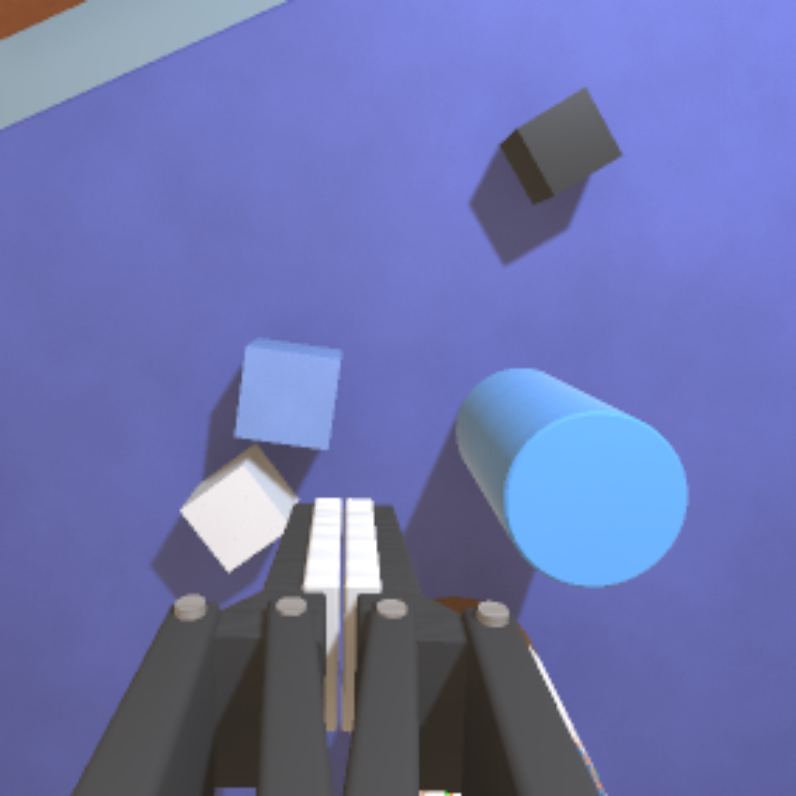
Looking through the wrist camera, the vertical separation between the gripper's forward line and the cube at (x=561, y=147) is 10.3cm up.
Relative to the camera, the block at (x=240, y=507) sits at a depth of 20.9cm.
The TCP must translate sideways to align with the cylinder, by 5.7cm right.
The gripper's remaining advance to be level with the point at (x=215, y=352) is 9.1cm.
The Euclidean distance from the gripper fingertips to the block at (x=288, y=392) is 7.0cm.
Depth aside, aligning with the point at (x=125, y=203) needs a move of 7.9cm left and 8.8cm up.
Ignoring sideways offset, the cylinder is ahead of the fingertips along the gripper's axis by 1.4cm.
